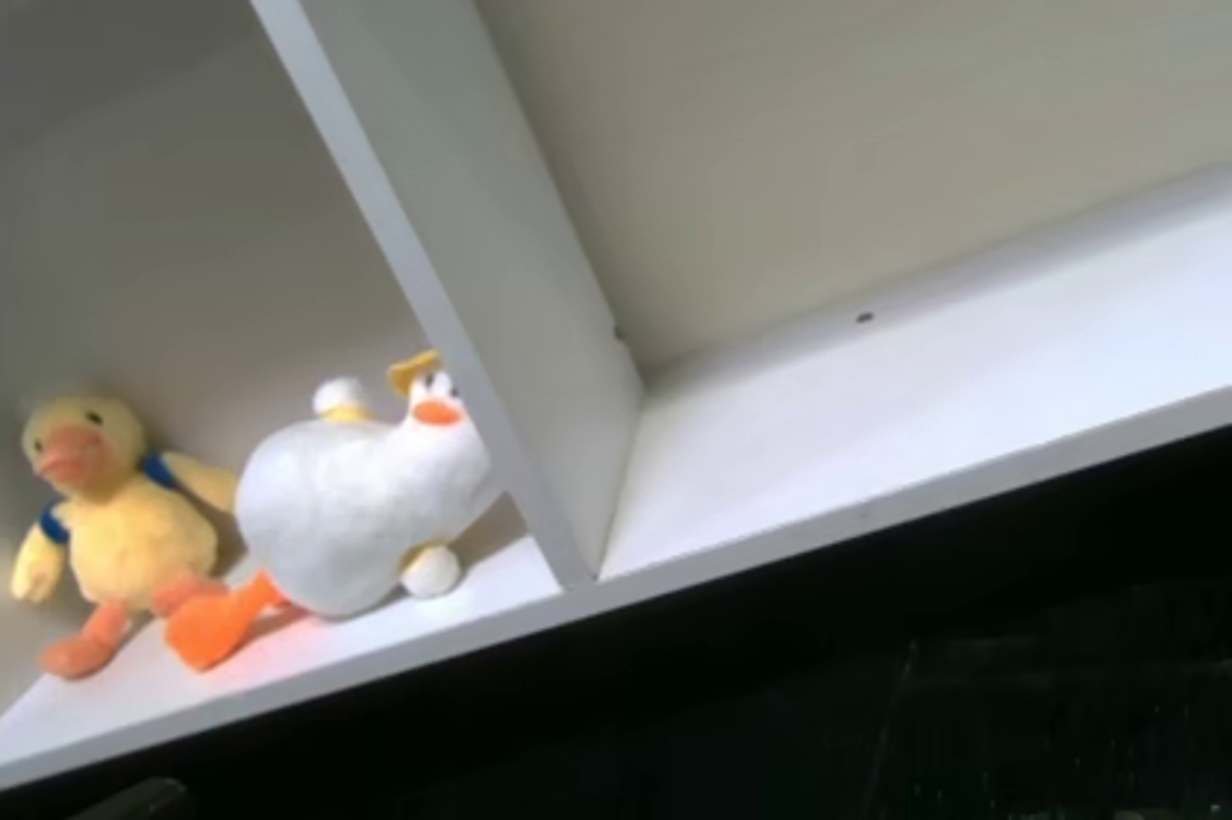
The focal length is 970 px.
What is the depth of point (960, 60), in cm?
42.2
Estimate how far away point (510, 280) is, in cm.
35.0
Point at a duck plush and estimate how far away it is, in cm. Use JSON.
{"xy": [363, 492], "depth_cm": 35.3}
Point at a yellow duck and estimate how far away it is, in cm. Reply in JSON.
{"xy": [122, 527], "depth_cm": 45.6}
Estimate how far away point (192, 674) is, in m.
0.40
